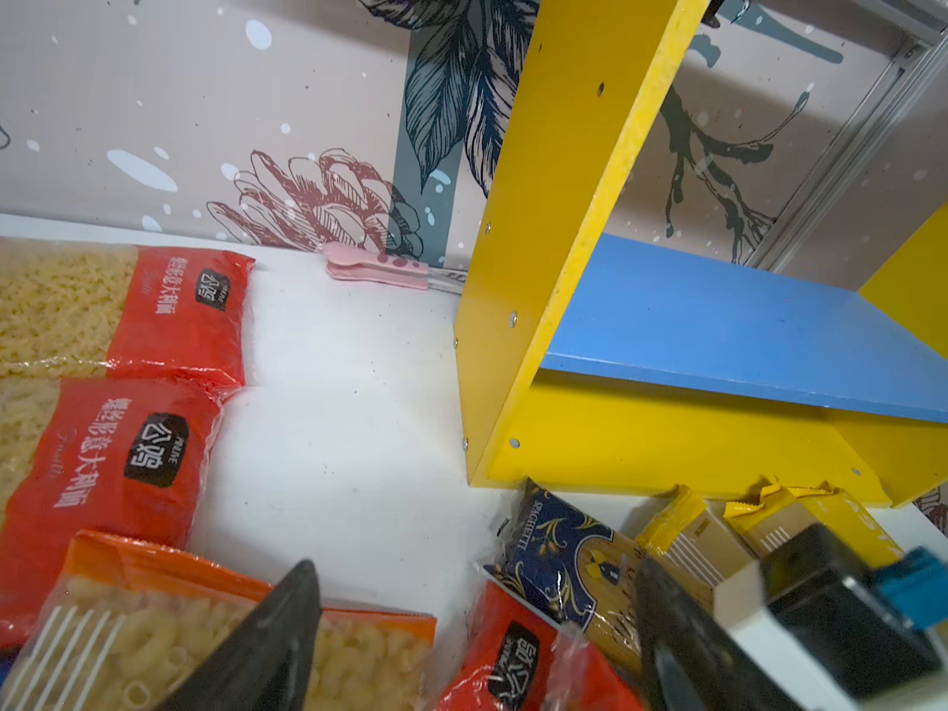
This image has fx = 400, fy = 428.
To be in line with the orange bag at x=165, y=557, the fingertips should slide 5.8 inches left.
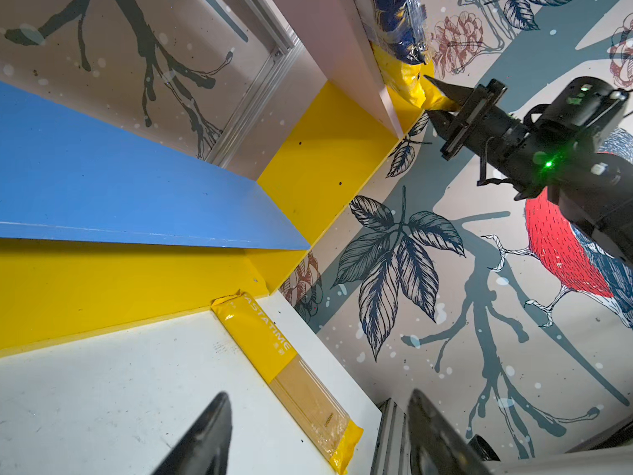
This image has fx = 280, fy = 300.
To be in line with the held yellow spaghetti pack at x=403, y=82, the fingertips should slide 3.8 inches right.
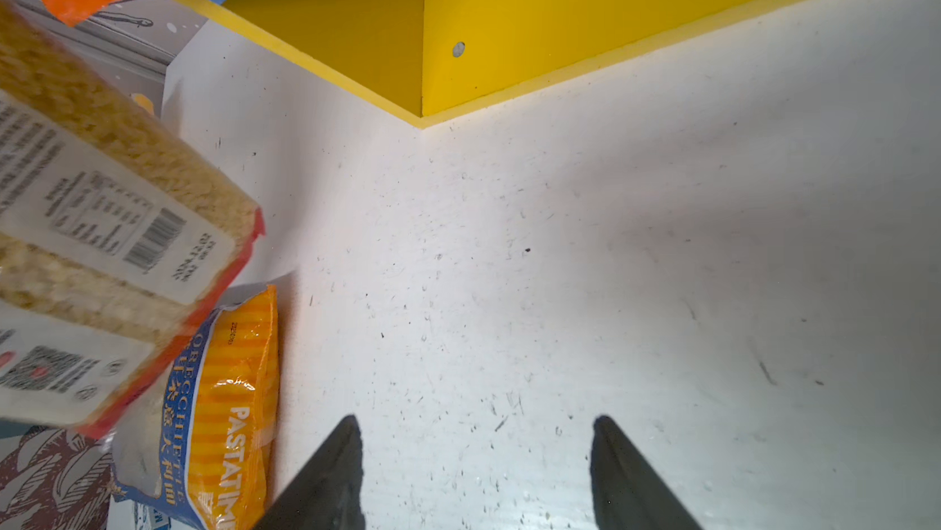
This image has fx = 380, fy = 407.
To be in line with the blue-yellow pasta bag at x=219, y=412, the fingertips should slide 7.6 inches left.
